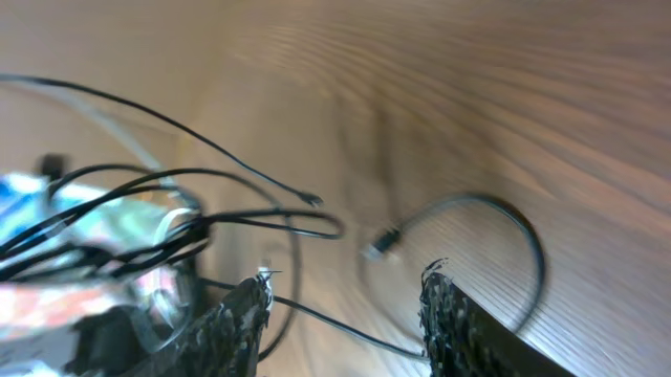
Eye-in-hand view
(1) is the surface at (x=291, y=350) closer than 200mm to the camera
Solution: No.
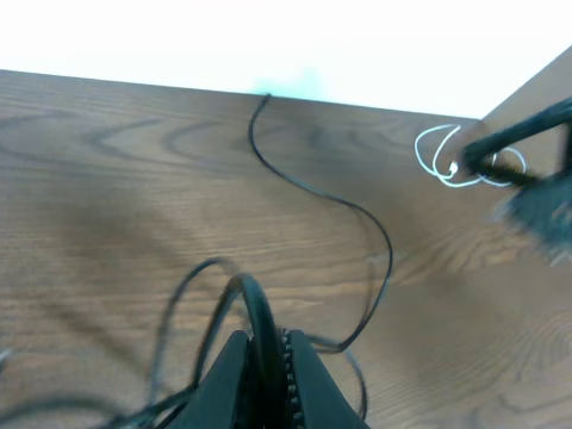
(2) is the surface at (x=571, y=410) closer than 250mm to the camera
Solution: No.
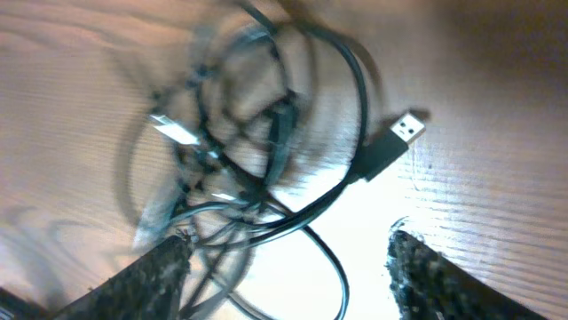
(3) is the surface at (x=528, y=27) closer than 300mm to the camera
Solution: Yes.
